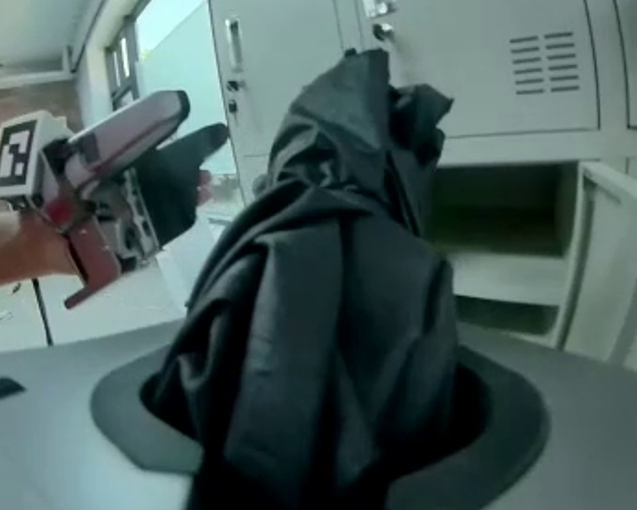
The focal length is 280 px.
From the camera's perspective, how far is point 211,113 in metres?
1.746

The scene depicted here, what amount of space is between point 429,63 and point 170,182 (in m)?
0.304

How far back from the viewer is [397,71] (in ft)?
0.899

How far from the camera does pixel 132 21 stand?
1892 mm

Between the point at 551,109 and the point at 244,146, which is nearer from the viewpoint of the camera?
the point at 551,109

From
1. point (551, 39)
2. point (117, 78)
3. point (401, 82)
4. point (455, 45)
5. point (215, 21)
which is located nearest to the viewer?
point (551, 39)

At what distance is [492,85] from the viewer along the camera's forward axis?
0.743 ft

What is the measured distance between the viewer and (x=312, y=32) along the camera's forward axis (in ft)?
1.005

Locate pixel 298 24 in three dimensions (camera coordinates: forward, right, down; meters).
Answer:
(0.312, -0.031, -0.328)

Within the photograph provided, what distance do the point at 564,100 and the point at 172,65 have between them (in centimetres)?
256.2

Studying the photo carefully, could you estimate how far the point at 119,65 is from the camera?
7.819 feet

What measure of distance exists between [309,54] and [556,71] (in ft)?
1.038

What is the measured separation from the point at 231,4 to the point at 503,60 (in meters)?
0.464

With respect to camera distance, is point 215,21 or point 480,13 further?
point 215,21

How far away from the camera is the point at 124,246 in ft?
0.642

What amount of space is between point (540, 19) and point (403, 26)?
15.2cm

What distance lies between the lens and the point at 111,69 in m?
2.469

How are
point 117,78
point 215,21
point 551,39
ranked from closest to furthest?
point 551,39 → point 215,21 → point 117,78

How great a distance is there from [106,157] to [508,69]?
0.364 metres

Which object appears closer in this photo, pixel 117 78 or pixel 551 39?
pixel 551 39

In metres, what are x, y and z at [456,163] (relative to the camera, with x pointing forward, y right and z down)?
(0.292, 0.163, -0.100)

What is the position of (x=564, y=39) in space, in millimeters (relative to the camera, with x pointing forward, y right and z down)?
(161, 244, -188)

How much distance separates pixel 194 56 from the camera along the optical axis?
1.580 m
